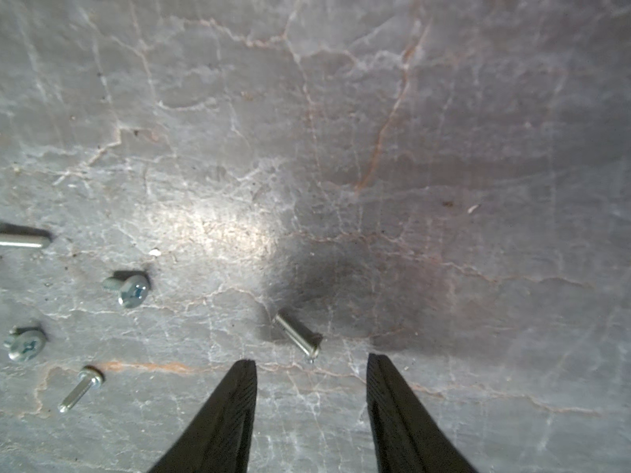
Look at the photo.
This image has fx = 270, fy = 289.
Do you have the screws in sight? (Y/N)
Answer:
Y
